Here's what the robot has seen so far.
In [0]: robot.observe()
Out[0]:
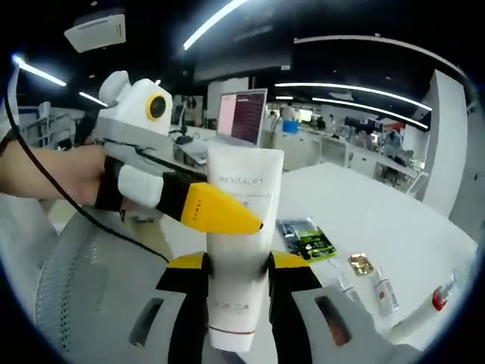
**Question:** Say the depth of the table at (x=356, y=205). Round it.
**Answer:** 51 cm

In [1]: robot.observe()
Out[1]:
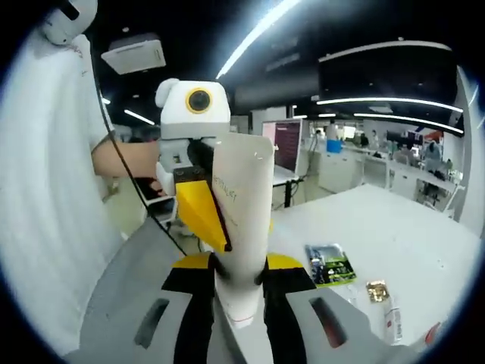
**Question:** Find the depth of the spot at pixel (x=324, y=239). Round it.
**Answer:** 44 cm

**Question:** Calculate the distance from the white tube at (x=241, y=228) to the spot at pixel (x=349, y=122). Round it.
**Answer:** 616 cm

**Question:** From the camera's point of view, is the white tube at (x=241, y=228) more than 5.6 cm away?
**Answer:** yes

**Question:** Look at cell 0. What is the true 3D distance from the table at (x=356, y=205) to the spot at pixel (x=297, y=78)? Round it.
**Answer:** 510 cm

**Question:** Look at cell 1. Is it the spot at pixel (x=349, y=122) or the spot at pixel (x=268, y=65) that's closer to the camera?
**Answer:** the spot at pixel (x=268, y=65)

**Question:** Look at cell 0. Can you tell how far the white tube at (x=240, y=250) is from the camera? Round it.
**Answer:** 10 cm

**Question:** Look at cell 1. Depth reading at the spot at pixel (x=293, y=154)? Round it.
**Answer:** 64 cm

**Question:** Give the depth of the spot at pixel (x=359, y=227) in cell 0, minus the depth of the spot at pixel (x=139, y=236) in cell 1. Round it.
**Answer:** 18 cm

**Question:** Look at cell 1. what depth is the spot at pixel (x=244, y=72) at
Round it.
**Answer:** 76 cm

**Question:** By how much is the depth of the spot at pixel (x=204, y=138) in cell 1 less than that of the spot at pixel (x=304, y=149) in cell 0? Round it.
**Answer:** 234 cm

